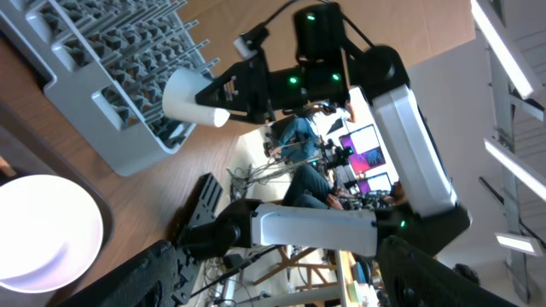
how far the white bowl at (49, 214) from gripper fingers Approximately 35.3 centimetres.
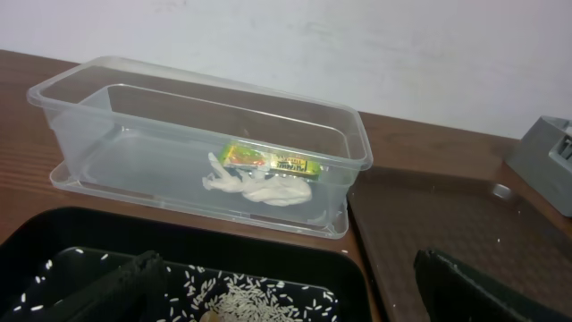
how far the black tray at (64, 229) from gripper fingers Approximately 23.1 centimetres.
